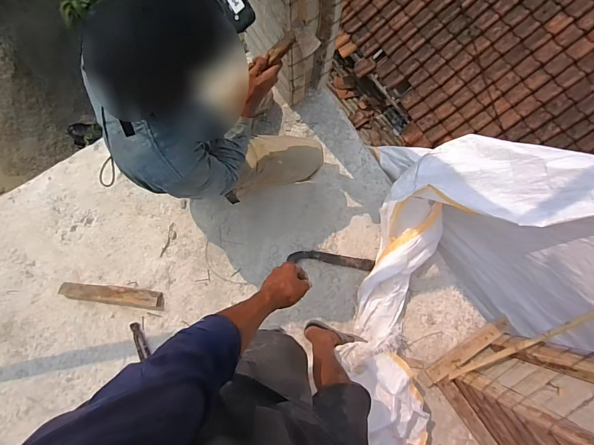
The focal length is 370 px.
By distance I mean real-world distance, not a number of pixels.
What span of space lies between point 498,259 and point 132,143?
1387 millimetres

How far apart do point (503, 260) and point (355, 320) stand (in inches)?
24.85

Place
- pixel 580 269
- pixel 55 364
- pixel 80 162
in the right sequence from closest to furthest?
pixel 580 269, pixel 55 364, pixel 80 162

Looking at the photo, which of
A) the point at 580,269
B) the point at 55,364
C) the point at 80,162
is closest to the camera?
the point at 580,269

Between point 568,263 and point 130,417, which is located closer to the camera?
point 130,417

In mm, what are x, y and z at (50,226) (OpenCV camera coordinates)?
(-1043, 17, 1517)

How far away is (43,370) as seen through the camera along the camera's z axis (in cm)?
141.7

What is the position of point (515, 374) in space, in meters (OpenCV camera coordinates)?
(0.680, 0.475, 1.160)

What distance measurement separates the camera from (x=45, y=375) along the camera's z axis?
56.37 inches

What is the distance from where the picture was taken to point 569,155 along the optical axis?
3.972 ft

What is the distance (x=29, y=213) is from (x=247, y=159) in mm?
1042

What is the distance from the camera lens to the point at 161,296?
1.436 m

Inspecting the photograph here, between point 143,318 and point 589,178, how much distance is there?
64.18 inches

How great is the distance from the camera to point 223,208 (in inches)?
59.19

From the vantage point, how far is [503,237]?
56.59 inches

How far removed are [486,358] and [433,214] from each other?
0.559 m

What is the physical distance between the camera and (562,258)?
130.5 cm

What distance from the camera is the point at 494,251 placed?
1477 millimetres

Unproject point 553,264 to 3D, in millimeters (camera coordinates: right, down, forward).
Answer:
(916, 149, 1332)

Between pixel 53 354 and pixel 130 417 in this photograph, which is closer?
pixel 130 417

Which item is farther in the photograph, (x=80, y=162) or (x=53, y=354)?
(x=80, y=162)

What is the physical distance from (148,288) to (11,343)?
0.600 metres

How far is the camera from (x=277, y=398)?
52.8cm
